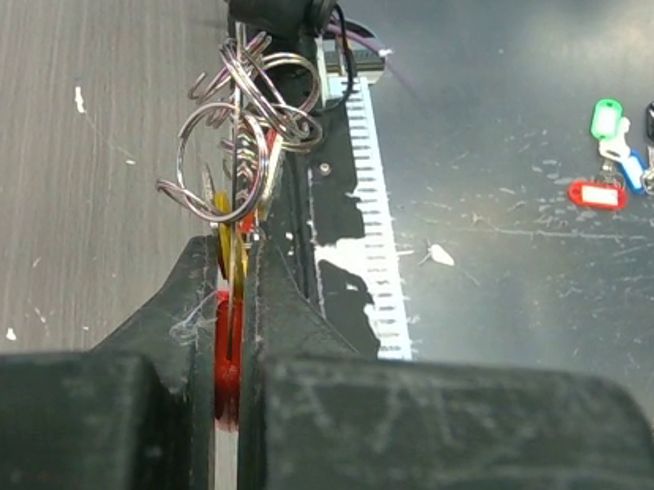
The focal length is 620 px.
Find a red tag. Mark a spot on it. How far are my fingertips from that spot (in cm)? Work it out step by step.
Where the fingertips would meet: at (226, 250), depth ≈ 14.9 cm
Red tag: at (605, 196), depth ≈ 54.7 cm
Ahead = object depth − fingertip depth = 54.7 − 14.9 = 39.8 cm
Right of the fingertips ≈ 33.2 cm
Down from the fingertips ≈ -0.2 cm
Straight-line distance = √(ahead² + right² + down²) = √(39.8² + 33.2² + (-0.2)²) = 51.8 cm
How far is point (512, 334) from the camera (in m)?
0.501
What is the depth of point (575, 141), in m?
0.579
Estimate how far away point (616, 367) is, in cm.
48.6
